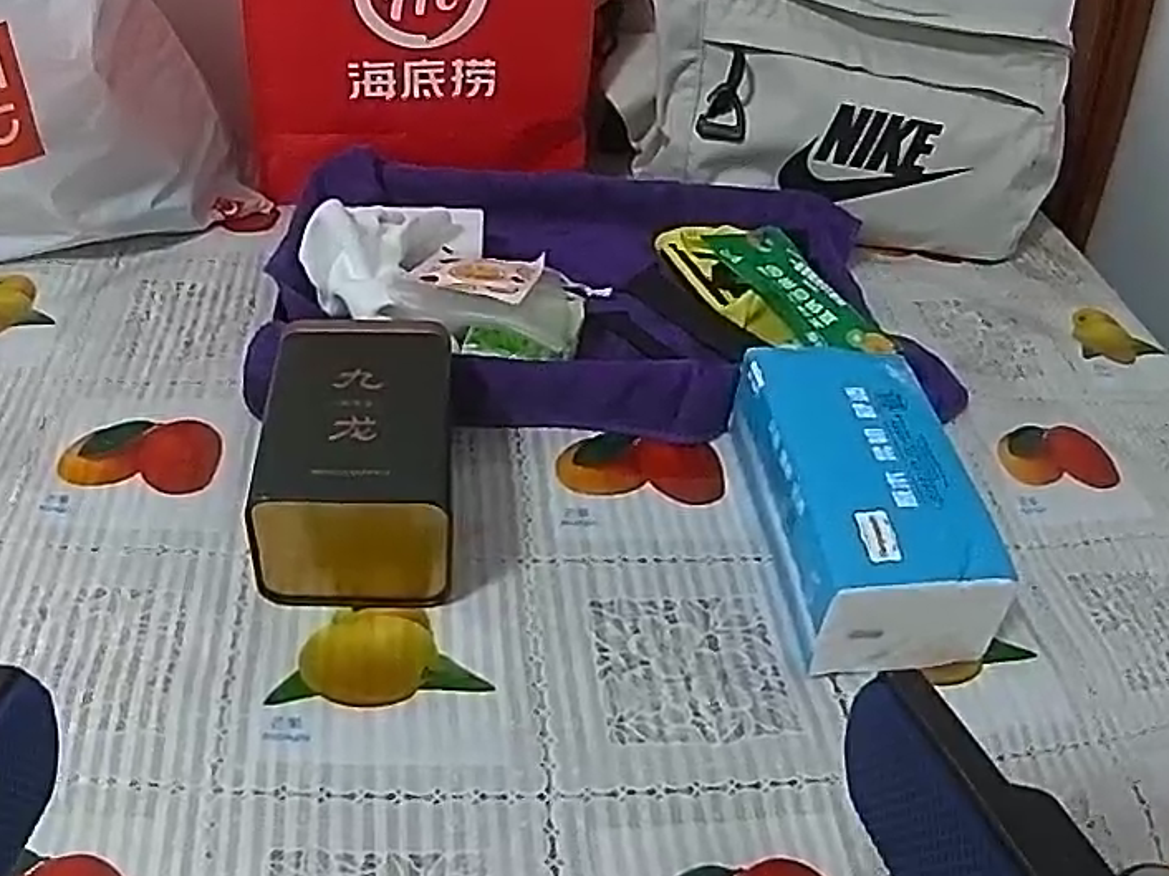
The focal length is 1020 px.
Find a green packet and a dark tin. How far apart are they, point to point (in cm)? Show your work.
Green packet: pixel (777, 282), depth ≈ 54.9 cm
Dark tin: pixel (350, 464), depth ≈ 39.9 cm
Difference in the image plane ≈ 24.0 cm
Depth difference = 54.9 - 39.9 = 15.0 cm
Straight-line distance = √(difference in the image plane² + depth difference²) = √(24.0² + 15.0²) = 28.3 cm
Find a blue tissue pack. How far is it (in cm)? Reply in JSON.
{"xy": [876, 505], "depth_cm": 39.0}
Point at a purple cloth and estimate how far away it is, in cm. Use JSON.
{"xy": [603, 307], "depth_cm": 59.3}
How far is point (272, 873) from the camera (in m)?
0.322
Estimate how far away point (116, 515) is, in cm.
45.8
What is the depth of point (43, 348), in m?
0.555
